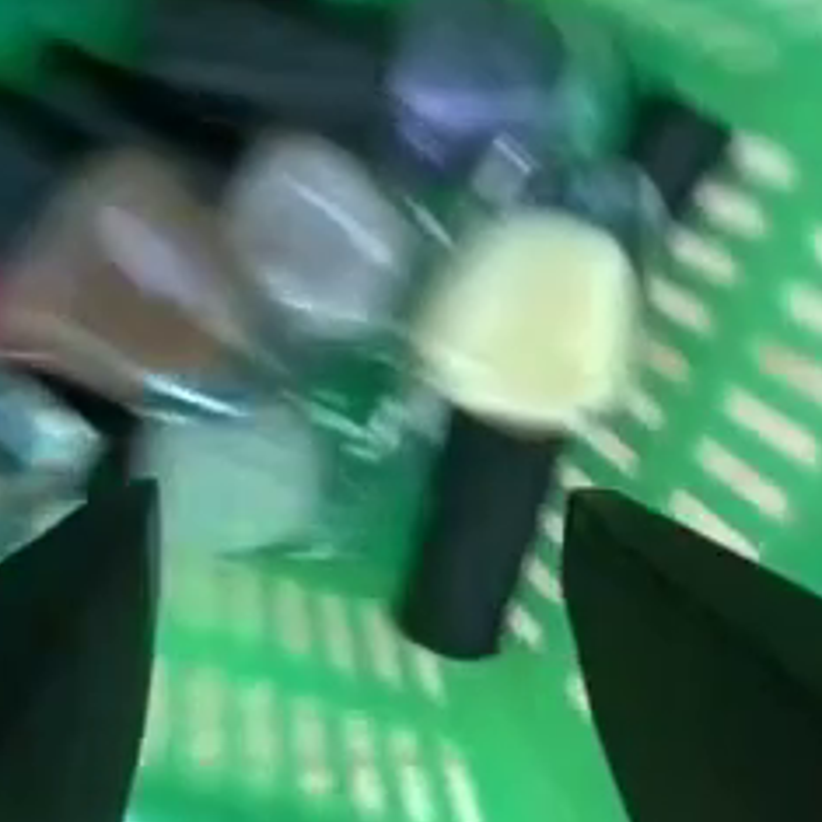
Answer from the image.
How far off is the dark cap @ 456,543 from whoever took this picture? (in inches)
5.4
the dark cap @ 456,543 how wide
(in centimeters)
1.3
